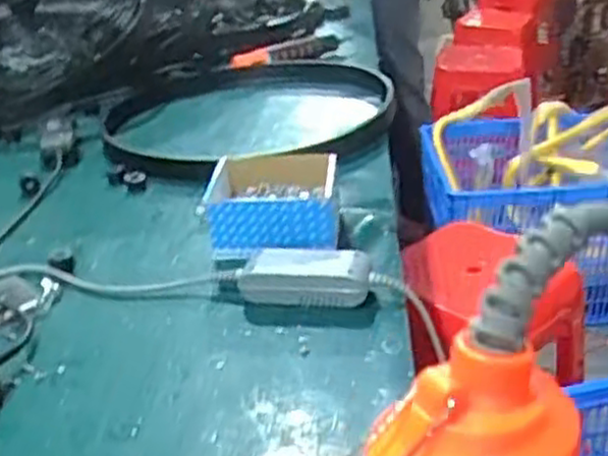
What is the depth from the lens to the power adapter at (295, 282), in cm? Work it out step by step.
Opposite edges: (238, 276), (369, 279)
Actual size across the view ≈ 12.9 cm
Size in pixels = √((369 − 238)² + (279 − 276)²) = 131 px
Focal length ≈ 760 px
Depth = focal length × actual size ÷ size in pixels = 760 × 12.9 ÷ 131 = 74.8 cm
